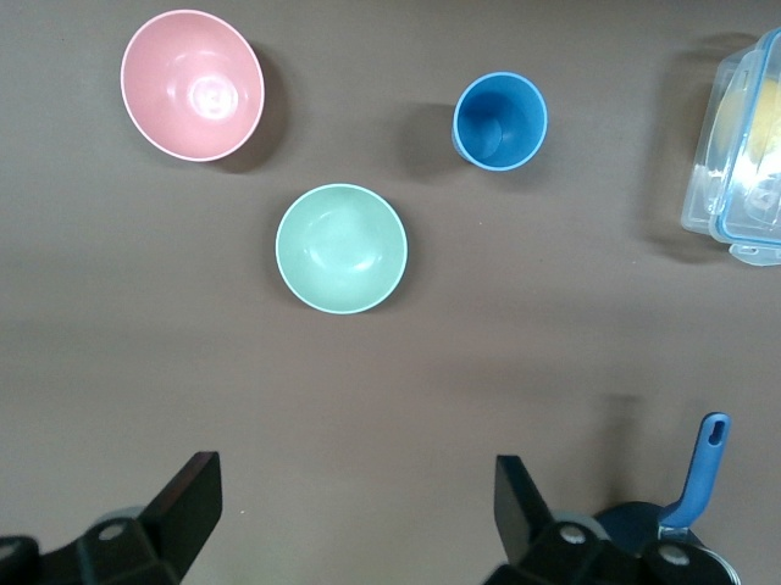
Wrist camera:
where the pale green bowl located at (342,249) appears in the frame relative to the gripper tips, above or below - above
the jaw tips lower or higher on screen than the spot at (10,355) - lower
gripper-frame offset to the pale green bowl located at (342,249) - 1.7 in left, 2.6 in up and 15.1 in forward
